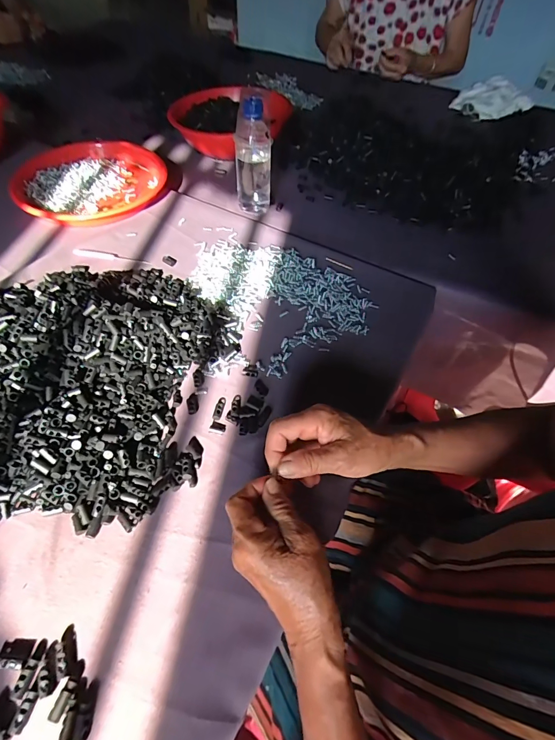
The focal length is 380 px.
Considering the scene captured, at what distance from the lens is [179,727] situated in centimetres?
27.4

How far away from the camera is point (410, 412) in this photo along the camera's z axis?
37.77 inches

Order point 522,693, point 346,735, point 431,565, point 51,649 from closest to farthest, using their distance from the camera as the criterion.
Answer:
point 522,693, point 346,735, point 51,649, point 431,565

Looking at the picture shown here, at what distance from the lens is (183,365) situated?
1.496 ft

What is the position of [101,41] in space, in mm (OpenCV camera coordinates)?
(-522, -977, 1124)

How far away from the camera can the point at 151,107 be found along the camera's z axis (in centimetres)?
95.7

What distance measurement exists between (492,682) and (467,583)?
3.28 inches

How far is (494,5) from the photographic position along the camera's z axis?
4.636 feet

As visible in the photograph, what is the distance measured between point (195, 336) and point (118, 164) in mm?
474

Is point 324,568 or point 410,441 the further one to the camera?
point 410,441

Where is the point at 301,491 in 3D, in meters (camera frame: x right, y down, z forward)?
(0.023, 0.116, 0.361)

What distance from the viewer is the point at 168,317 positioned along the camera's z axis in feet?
1.535

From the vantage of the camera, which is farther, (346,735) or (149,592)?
(149,592)

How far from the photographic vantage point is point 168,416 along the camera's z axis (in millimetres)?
414

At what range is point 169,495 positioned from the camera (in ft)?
1.207

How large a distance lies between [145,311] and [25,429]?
6.99 inches

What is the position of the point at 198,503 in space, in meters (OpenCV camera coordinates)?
(-0.077, 0.129, 0.365)

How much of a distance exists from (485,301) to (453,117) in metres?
0.611

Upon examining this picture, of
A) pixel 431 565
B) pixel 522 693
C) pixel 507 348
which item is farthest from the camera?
pixel 507 348

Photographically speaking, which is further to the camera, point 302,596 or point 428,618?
point 428,618

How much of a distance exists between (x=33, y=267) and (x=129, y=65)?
3.009 ft

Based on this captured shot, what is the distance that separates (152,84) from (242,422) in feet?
3.361

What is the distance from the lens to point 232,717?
27.9 centimetres
